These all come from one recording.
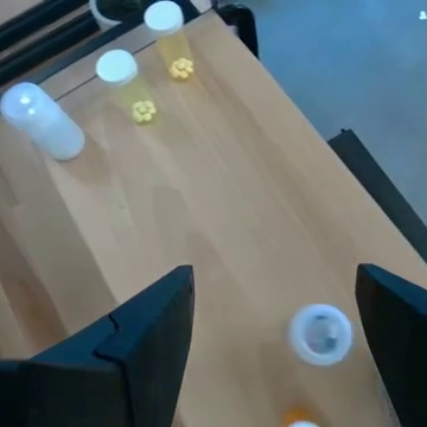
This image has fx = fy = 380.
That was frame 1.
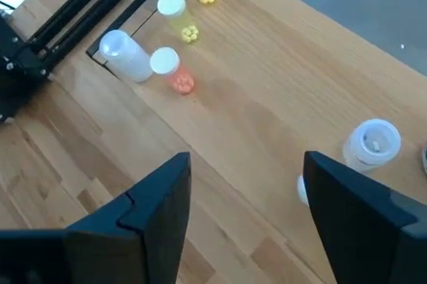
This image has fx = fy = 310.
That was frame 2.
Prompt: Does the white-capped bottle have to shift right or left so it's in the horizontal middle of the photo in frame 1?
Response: left

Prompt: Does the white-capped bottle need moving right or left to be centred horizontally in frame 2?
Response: right

